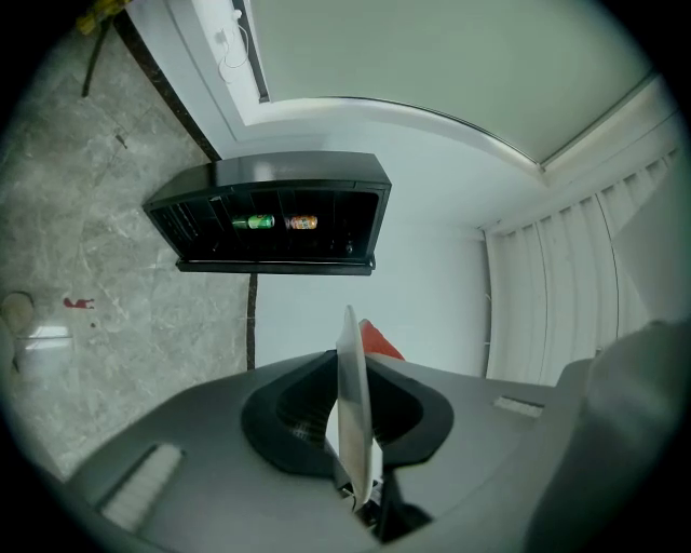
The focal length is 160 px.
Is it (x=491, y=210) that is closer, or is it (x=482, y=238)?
(x=491, y=210)

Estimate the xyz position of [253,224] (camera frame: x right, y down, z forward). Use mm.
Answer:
(-427, -227, 678)

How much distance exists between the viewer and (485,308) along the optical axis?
61.97 inches

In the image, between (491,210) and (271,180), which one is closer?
(271,180)

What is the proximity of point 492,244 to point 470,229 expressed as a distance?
33.8 cm

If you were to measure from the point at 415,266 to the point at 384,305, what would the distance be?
1.641 feet

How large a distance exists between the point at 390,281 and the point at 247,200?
130.8 centimetres

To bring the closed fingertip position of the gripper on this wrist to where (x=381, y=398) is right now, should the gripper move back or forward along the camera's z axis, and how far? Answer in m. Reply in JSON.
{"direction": "back", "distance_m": 0.036}

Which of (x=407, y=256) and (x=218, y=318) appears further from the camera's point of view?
(x=407, y=256)

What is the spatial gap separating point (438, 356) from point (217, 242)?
2065mm

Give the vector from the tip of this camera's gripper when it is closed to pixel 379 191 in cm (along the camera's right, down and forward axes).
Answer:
(9.3, -29.8, 34.4)

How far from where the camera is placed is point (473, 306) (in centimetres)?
156.1

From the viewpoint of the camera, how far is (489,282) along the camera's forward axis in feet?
5.321

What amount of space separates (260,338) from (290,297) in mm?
511

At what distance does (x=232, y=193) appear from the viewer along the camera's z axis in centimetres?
42.6

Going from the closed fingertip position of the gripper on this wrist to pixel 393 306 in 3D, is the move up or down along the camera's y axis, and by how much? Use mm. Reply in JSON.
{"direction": "down", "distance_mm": 259}

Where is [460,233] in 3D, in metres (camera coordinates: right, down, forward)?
(1.334, -0.459, 1.646)

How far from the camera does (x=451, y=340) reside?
4.876 ft

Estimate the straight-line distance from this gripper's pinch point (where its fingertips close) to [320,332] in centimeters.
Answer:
143.3

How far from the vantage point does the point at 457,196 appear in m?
1.118

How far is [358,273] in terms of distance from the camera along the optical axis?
0.704 m

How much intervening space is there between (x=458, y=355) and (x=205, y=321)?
2.332 metres

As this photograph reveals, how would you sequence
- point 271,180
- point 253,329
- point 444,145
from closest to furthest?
point 271,180, point 444,145, point 253,329

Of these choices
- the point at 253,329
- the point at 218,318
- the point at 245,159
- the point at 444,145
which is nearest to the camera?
the point at 245,159

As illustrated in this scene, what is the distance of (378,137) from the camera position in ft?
2.306

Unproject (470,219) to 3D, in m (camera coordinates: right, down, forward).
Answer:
(1.336, -0.575, 1.460)

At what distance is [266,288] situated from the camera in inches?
57.98
